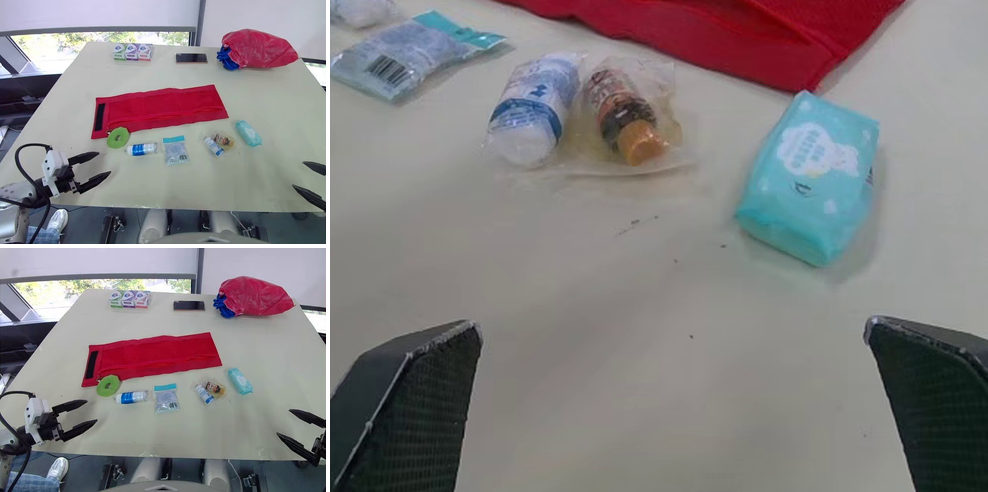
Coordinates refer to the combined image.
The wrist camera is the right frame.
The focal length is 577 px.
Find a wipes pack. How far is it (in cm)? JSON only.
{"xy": [811, 177], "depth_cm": 22.0}
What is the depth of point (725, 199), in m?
0.253
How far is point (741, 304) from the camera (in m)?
0.208
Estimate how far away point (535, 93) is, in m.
0.265
